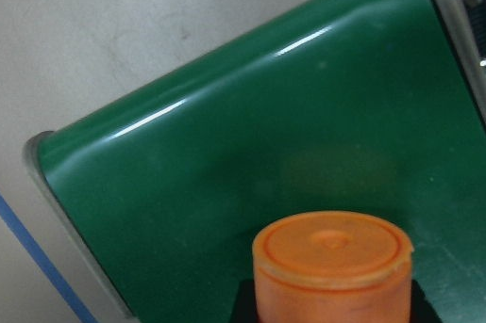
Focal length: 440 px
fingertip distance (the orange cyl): 50 mm
